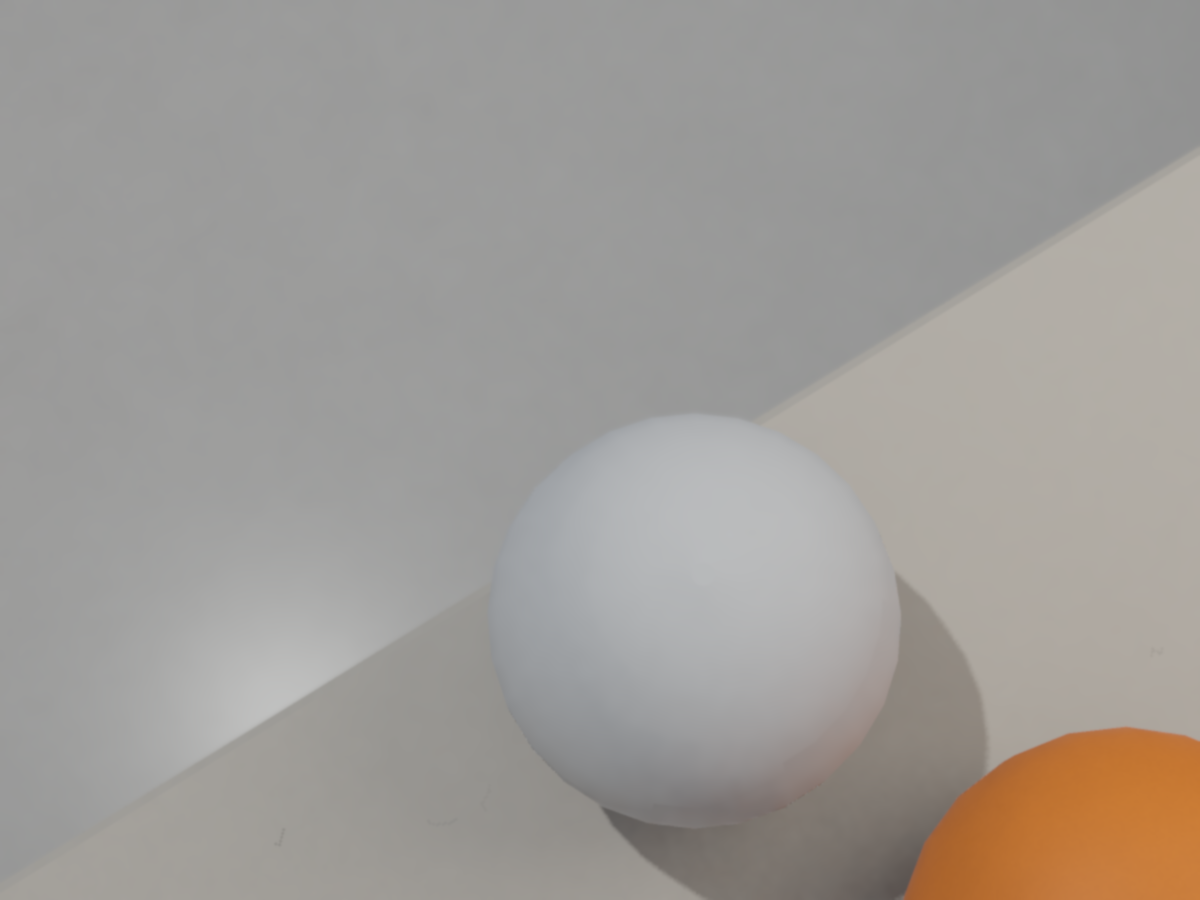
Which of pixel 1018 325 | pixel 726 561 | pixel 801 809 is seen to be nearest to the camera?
pixel 726 561

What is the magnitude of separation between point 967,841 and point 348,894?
11.0cm

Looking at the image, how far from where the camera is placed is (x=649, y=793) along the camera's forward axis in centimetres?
27.7

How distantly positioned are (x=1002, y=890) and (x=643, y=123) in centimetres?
96.8

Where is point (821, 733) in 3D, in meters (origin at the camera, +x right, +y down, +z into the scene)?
(0.033, 0.043, 0.275)

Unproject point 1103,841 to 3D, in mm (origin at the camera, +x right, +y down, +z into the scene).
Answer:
(72, 56, 261)

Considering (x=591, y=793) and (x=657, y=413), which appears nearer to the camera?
(x=591, y=793)

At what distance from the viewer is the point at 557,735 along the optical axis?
0.28m

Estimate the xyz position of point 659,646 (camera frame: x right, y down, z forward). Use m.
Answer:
(0.009, 0.029, 0.266)

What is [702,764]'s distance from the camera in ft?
0.89

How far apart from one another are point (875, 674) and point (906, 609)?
0.05 meters

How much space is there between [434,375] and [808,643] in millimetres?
888

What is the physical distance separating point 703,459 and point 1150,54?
1.02 m

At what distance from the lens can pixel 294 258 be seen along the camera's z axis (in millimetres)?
1166

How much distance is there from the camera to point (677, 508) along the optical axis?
27.1cm

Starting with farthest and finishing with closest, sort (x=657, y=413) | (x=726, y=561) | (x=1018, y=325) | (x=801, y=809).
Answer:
(x=657, y=413) > (x=1018, y=325) > (x=801, y=809) > (x=726, y=561)

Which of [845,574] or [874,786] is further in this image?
[874,786]

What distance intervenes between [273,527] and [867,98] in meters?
0.47

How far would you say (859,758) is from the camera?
1.068ft

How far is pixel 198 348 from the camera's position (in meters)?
1.15

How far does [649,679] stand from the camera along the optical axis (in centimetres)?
26.7

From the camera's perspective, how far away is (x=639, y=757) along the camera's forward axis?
0.894ft

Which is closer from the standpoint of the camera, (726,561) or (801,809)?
(726,561)
